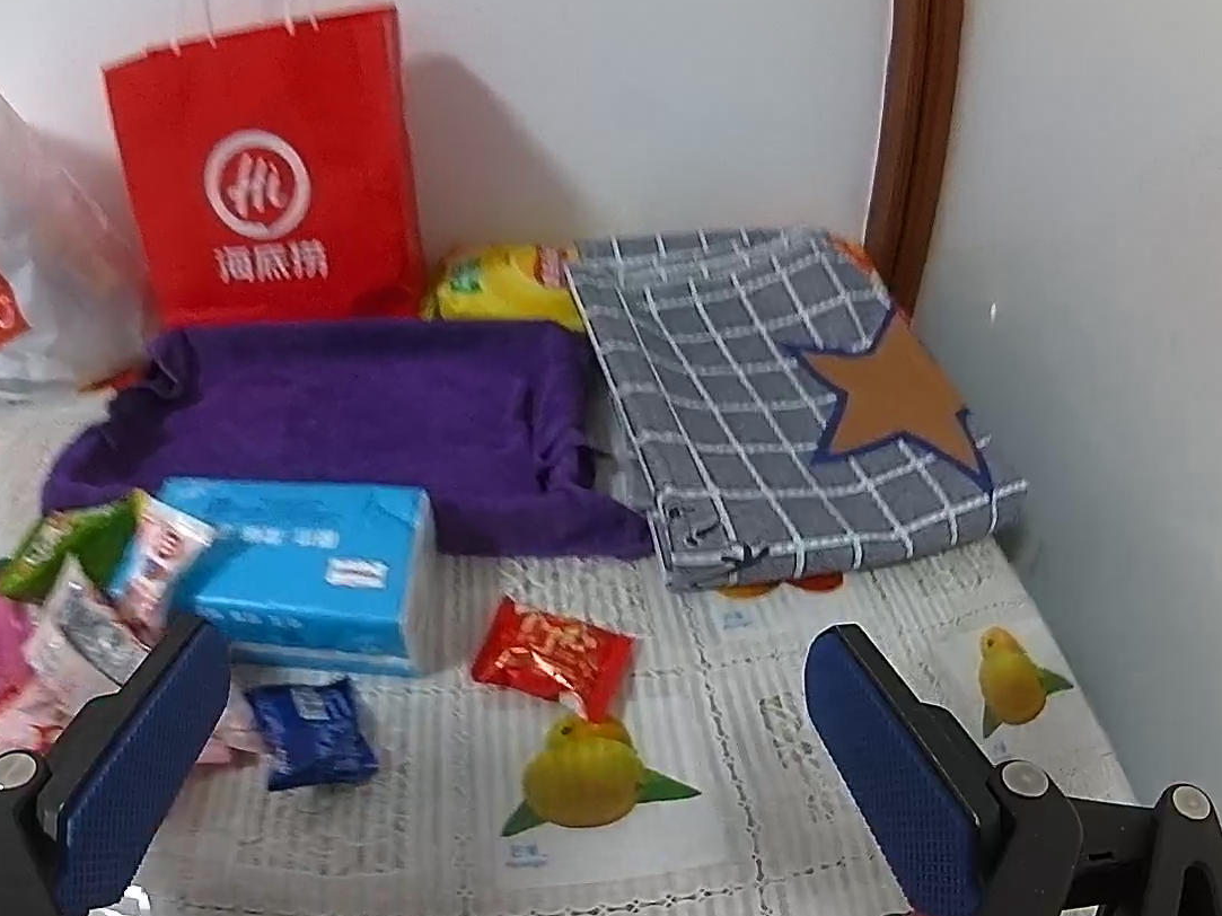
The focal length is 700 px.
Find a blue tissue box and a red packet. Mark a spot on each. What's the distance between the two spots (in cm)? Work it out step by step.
Blue tissue box: pixel (310, 574), depth ~ 30.7 cm
Red packet: pixel (553, 653), depth ~ 31.5 cm
Difference across the image ~ 11.9 cm
Depth difference = 31.5 - 30.7 = 0.8 cm
Distance = sqrt(difference across the image**2 + depth difference**2) = sqrt(11.9**2 + 0.8**2) = 11.9 cm
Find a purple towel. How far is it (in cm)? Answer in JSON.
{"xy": [344, 416], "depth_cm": 49.3}
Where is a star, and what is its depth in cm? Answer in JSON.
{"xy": [894, 394], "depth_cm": 44.6}
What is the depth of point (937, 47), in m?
0.484
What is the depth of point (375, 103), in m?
0.439
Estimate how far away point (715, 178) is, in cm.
61.7
